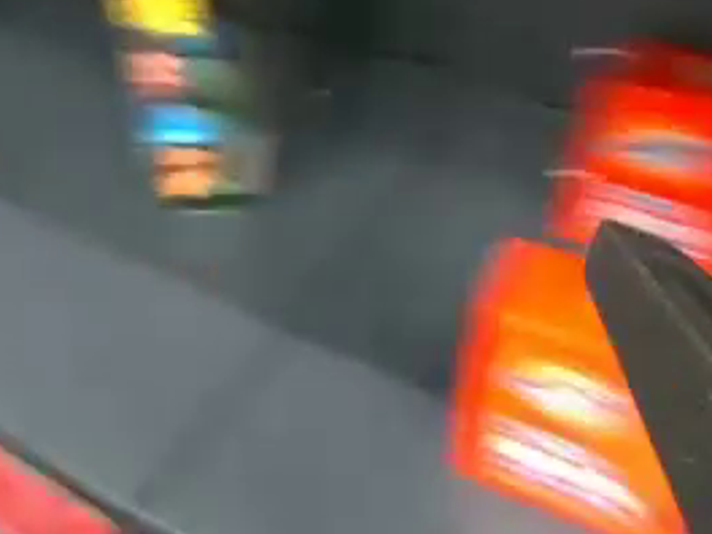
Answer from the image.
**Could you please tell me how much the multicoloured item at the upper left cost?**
I'm sorry, but the photo can't tell me its price.

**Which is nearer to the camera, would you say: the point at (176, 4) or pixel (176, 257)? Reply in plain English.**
Of the point at (176, 4) and pixel (176, 257), the lower depth value goes to the point at (176, 4).

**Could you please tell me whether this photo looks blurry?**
Yes, it looks blurry.

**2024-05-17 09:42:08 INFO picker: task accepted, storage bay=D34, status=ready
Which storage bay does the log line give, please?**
Storage bay D34.

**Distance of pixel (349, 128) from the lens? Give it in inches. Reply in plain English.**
In camera coordinates, pixel (349, 128) has a depth of 21.0 inches.

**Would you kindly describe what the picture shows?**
It is a blurred view of bright red and orange items at the right behind a dark pointed gripper finger, with a multicoloured item at the upper left, on a dark and lighter grey background.

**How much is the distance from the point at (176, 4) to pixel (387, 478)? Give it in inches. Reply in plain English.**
Measured point to point, the point at (176, 4) and pixel (387, 478) are 8.8 inches apart.

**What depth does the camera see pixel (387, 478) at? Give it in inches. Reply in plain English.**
The camera sees pixel (387, 478) at a depth of 14.7 inches.

